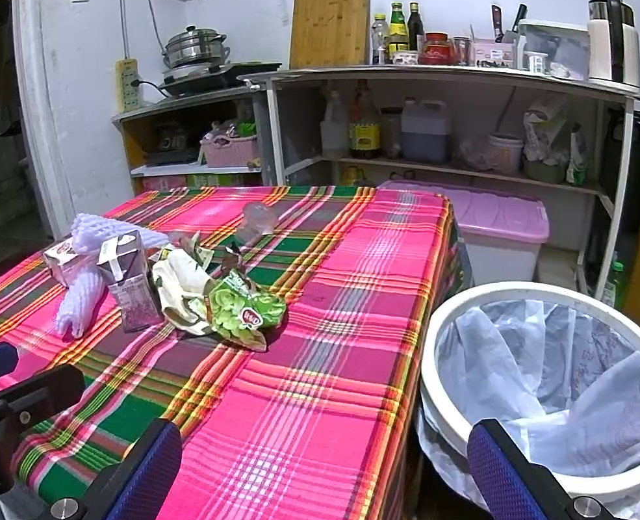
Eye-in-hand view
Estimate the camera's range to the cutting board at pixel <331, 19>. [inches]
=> ~52.5 in.
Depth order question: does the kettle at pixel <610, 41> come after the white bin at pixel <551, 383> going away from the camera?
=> Yes.
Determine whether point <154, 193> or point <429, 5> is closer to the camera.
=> Point <154, 193>.
